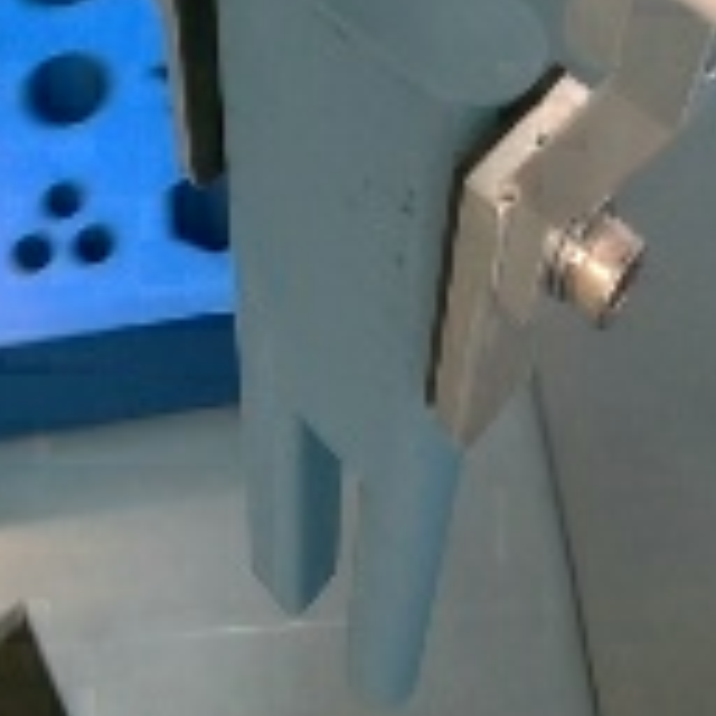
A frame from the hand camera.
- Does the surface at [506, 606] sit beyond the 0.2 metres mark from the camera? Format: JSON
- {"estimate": true}
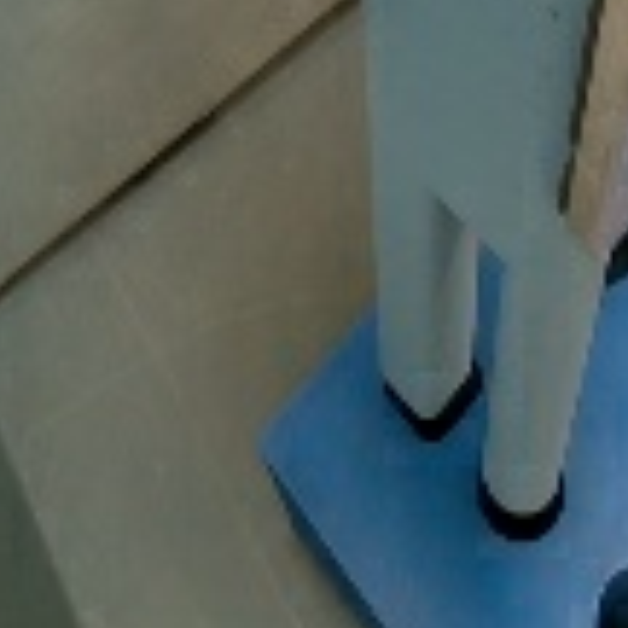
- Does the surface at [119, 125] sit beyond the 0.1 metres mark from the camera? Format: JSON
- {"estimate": true}
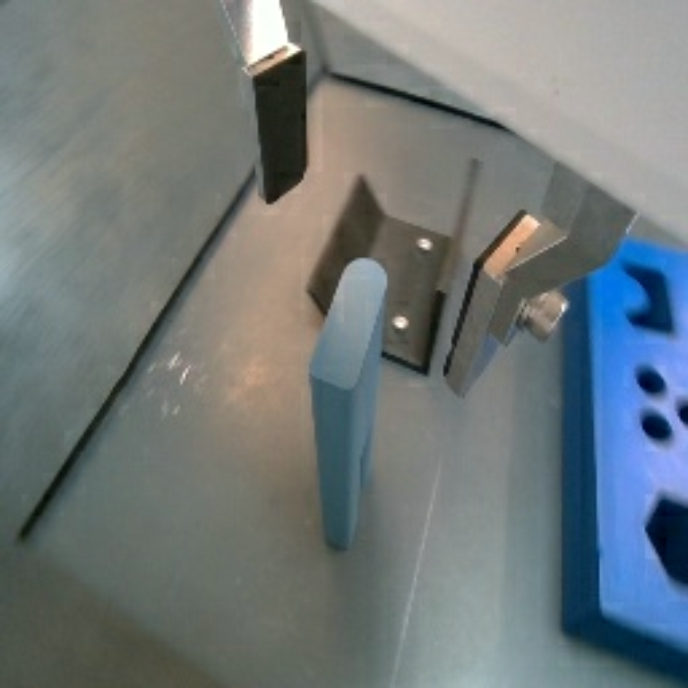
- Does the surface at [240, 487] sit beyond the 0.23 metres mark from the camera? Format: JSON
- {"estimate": true}
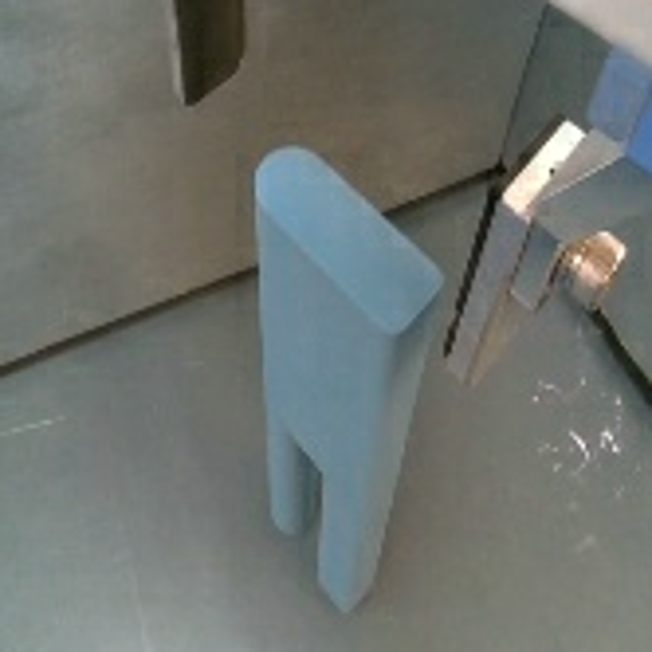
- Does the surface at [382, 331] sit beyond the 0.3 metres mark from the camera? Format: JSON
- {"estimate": false}
